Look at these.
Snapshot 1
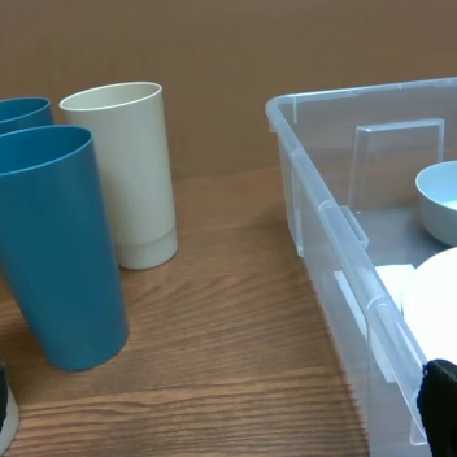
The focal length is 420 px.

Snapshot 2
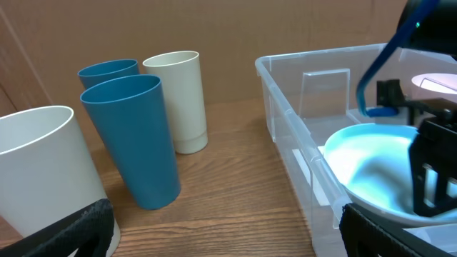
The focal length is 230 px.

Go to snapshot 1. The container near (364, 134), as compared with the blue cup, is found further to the right in the image.
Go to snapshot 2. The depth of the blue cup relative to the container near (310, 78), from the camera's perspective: closer.
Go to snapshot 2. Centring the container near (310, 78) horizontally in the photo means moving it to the left.
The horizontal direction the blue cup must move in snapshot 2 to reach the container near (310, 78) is right.
